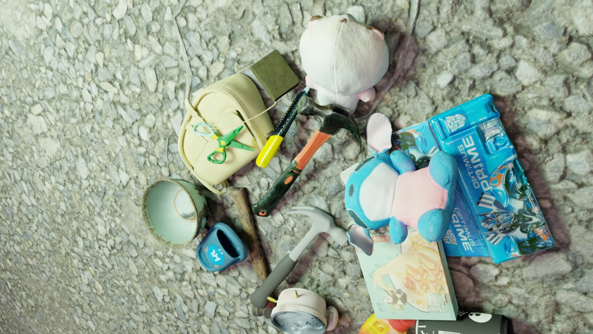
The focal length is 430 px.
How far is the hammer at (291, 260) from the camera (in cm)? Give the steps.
Edges: (250, 303), (343, 228)
True size across the line of sight ~ 24.9 cm
Size in the image = sqrt((343 - 250)**2 + (303 - 228)**2) = 119 px
Distance = focal length * true size / size in the image = 430 * 24.9 / 119 = 90.0 cm
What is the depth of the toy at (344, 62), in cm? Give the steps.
Edges: (350, 14), (350, 112)
True size across the line of sight ~ 15.3 cm
Size in the image = 112 - 14 = 98 px
Distance = focal length * true size / size in the image = 430 * 15.3 / 98 = 67.1 cm
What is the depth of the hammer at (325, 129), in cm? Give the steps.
Edges: (310, 97), (258, 216)
True size across the line of sight ~ 24.0 cm
Size in the image = sqrt((310 - 258)**2 + (216 - 97)**2) = 130 px
Distance = focal length * true size / size in the image = 430 * 24.0 / 130 = 79.4 cm
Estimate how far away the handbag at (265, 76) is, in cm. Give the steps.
Edges: (247, 119), (296, 86)
True size across the line of sight ~ 10.2 cm
Size in the image = sqrt((296 - 247)**2 + (119 - 86)**2) = 59 px
Distance = focal length * true size / size in the image = 430 * 10.2 / 59 = 74.3 cm
